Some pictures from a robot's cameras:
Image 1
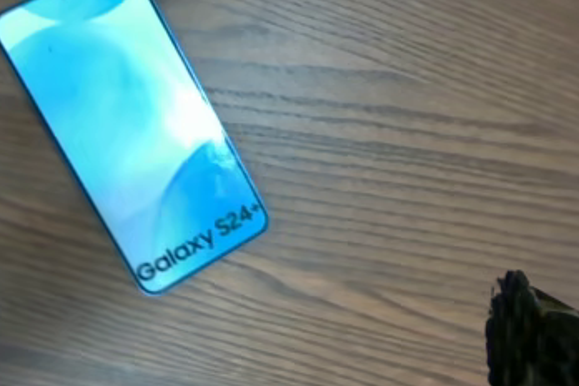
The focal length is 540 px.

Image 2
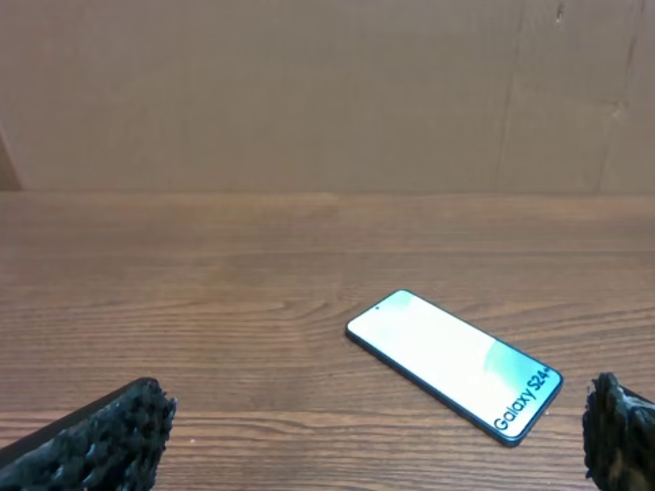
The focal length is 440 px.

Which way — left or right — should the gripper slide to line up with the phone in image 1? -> left
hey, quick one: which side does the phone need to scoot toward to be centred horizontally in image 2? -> left
